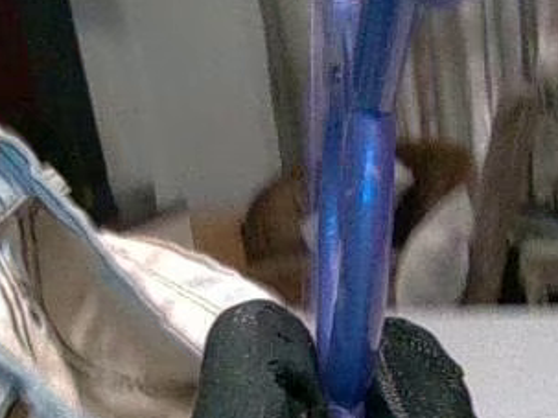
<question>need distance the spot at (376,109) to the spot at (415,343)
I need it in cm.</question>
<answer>2.8</answer>
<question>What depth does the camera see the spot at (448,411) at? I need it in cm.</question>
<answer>7.2</answer>
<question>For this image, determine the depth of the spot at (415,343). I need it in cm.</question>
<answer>8.3</answer>
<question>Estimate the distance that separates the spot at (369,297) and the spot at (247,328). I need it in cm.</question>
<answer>1.4</answer>
